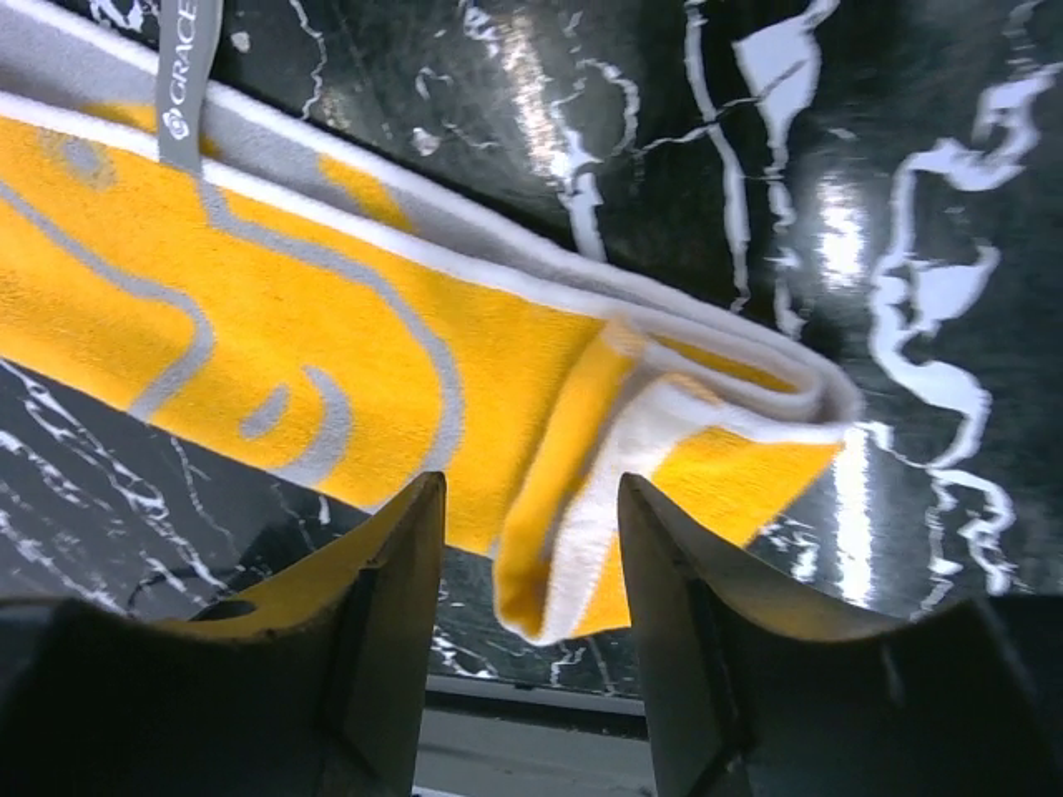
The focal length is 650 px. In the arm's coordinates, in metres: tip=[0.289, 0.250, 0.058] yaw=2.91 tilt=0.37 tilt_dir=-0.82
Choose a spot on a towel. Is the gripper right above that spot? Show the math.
Towel: pixel (308, 311)
Going straight down, the gripper lands at: (567, 408)
Offset right in the picture ≈ -0.081 m
Offset up in the picture ≈ 0.013 m
Picture right, in the arm's axes = (cos(yaw), sin(yaw)) = (cos(2.91), sin(2.91)) = (-0.973, 0.230)
Picture up, in the arm's axes = (-sin(yaw), cos(yaw)) = (-0.230, -0.973)
Move = offset right × picture right + offset up × picture up = -0.081 × (-0.973, 0.230) + 0.013 × (-0.230, -0.973) = (0.076, -0.031) m
New position = tip + move = (0.289, 0.250) + (0.076, -0.031) = (0.365, 0.219) m
Distance to move = √(0.076² + (-0.031)²) = 0.082 m
Lined up (within 0.02 m)? 0.082 ≥ 0.02, so no
